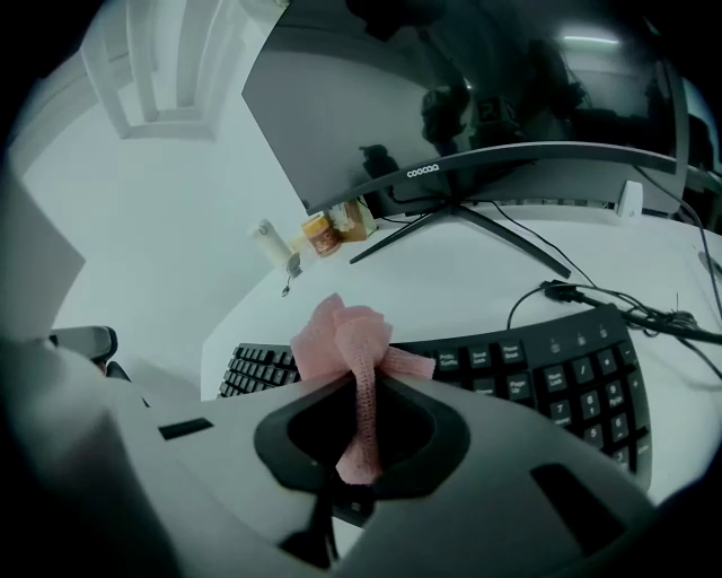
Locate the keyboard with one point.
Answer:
(540, 364)

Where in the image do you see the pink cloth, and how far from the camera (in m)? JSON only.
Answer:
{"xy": [342, 335], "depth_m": 0.105}

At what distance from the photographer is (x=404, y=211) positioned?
357 mm

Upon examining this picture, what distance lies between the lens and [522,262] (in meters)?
0.153

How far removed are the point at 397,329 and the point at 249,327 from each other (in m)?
0.352

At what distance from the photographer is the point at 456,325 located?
147mm

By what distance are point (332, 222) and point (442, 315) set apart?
1.219 ft

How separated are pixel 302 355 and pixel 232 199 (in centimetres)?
108.0

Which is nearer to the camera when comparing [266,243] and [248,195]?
[266,243]

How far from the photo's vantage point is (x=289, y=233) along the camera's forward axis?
89.7 cm

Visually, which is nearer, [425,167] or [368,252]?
[425,167]

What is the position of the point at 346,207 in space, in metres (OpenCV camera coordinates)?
(-0.042, -0.187, 0.382)

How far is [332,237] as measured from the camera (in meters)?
0.414

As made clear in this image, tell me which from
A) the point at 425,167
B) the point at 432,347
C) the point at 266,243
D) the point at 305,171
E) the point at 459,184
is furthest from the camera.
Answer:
the point at 266,243

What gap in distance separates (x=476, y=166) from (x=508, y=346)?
0.280 metres

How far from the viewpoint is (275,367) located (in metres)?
0.165

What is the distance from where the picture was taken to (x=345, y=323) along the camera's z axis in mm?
112

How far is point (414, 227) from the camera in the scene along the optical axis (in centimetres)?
28.7

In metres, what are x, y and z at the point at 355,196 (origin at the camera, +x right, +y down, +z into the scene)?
(-0.015, -0.157, 0.281)
